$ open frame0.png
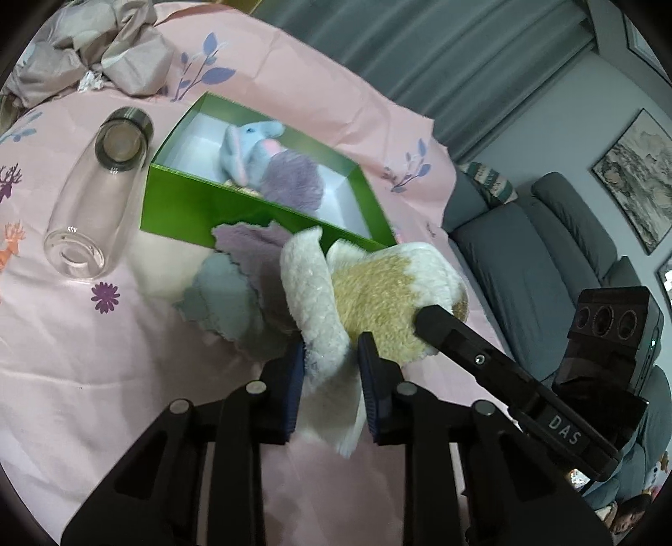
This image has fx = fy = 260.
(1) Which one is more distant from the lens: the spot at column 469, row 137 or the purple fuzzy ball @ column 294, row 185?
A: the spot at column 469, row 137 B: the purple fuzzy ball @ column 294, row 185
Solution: A
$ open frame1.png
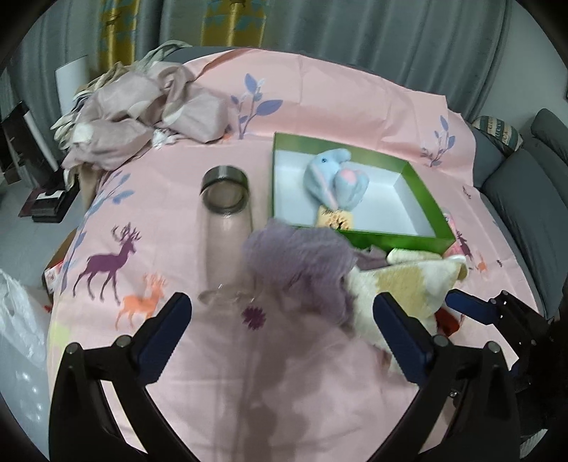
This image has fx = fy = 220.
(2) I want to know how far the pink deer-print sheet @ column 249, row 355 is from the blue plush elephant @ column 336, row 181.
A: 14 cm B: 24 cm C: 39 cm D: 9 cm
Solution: B
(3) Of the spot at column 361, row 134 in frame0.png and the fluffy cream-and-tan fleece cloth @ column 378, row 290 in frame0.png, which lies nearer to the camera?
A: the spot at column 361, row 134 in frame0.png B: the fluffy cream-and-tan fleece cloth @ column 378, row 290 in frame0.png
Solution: B
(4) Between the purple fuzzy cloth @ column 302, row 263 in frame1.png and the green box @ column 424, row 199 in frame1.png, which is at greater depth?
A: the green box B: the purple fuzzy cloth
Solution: A
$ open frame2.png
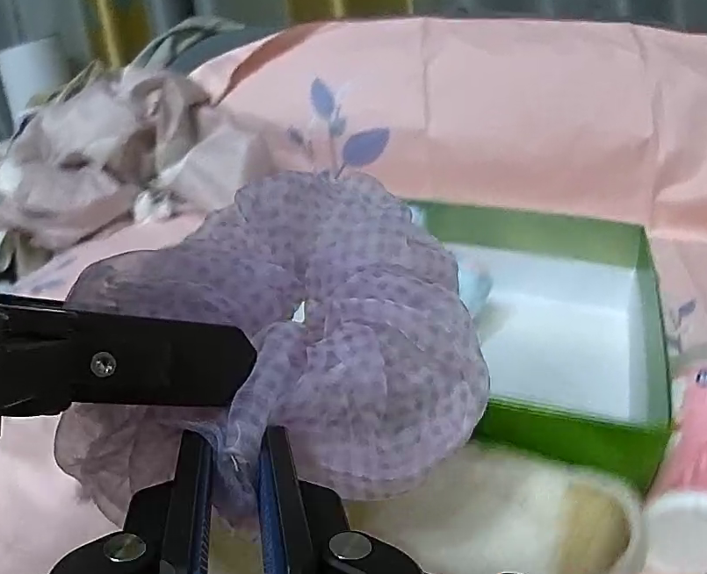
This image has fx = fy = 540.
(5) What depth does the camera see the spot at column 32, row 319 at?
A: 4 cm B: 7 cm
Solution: B
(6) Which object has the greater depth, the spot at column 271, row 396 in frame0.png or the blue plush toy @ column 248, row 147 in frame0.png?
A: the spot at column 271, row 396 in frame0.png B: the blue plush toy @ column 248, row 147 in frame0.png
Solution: B
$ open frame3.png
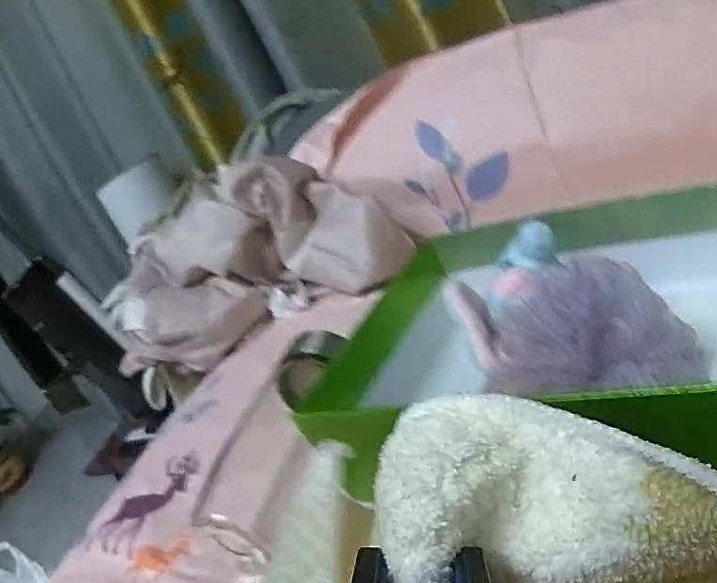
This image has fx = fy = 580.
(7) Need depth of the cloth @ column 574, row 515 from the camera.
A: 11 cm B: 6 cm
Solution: A
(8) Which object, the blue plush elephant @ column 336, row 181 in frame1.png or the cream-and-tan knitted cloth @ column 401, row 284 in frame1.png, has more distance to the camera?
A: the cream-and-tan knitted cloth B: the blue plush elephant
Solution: B
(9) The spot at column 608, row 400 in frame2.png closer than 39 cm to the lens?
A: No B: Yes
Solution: B
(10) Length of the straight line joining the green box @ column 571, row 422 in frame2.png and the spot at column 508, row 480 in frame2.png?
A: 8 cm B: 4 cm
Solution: B
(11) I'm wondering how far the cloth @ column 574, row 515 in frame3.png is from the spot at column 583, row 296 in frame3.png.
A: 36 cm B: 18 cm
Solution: B
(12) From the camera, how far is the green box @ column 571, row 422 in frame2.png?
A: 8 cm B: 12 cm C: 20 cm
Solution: C
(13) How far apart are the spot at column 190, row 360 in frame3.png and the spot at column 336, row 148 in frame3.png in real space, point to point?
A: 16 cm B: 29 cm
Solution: B
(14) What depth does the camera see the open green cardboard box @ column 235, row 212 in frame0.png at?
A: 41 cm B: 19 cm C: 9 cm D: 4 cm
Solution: B
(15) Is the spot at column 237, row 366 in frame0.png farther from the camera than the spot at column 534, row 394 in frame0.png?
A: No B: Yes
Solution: B
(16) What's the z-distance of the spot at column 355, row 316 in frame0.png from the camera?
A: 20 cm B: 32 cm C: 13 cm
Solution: C
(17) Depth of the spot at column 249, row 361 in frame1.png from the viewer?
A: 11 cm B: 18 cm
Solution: B
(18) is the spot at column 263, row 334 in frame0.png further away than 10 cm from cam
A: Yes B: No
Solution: A
